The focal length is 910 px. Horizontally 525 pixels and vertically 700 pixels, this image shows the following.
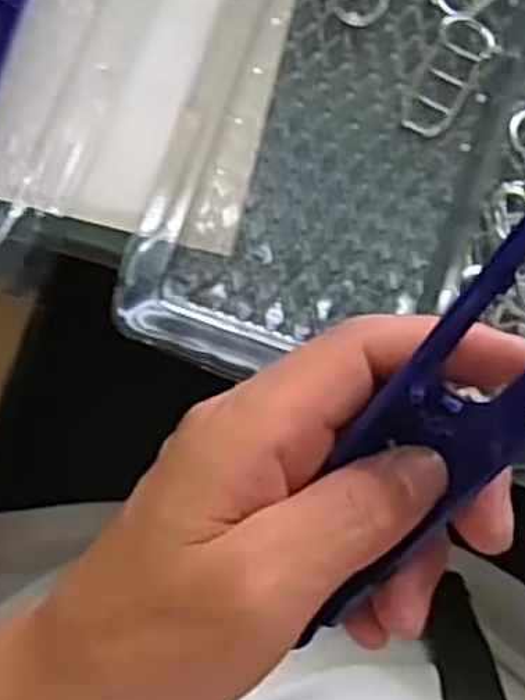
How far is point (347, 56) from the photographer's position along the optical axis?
14.34 inches

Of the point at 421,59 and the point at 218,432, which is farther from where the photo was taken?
the point at 421,59

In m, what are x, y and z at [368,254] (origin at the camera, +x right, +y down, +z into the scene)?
(0.043, -0.040, 0.369)

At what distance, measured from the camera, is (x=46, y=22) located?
0.353 meters

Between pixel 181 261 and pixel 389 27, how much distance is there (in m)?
0.129

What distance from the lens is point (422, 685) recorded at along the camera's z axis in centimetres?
39.1

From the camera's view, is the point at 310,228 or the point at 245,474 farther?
the point at 310,228

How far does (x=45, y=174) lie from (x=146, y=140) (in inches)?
1.78

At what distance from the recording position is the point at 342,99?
36.4 cm

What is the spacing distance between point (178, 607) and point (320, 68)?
0.750ft

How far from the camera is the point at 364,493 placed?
0.236 meters

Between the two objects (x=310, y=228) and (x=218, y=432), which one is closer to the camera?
(x=218, y=432)

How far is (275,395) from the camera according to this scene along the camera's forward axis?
9.36 inches

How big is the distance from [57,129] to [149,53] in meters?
0.051

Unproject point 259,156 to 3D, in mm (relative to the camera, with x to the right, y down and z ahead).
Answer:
(-1, -79, 364)

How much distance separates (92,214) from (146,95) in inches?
2.24

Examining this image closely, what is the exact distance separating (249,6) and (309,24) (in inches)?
1.42

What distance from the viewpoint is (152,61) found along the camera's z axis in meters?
0.371

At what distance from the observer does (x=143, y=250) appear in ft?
1.087

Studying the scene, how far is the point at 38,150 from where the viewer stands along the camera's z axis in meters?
0.357

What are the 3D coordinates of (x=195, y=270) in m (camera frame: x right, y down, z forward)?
(-0.027, -0.032, 0.360)
